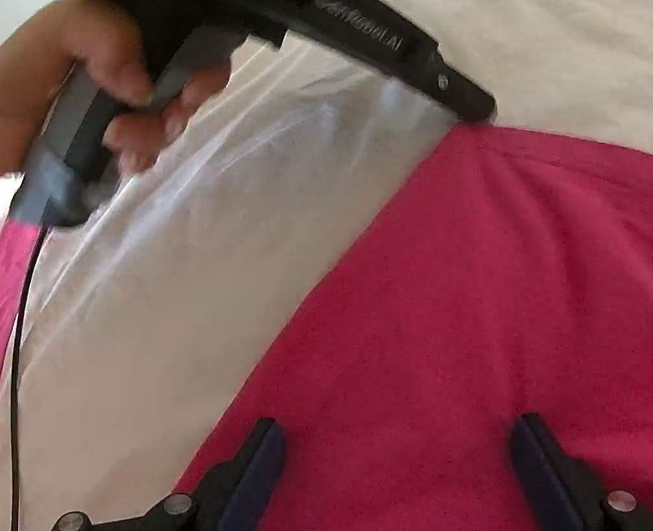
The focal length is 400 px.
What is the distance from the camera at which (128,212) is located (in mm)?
225

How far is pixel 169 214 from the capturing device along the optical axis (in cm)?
21.3

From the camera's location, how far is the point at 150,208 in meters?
0.220

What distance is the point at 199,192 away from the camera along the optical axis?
213 millimetres
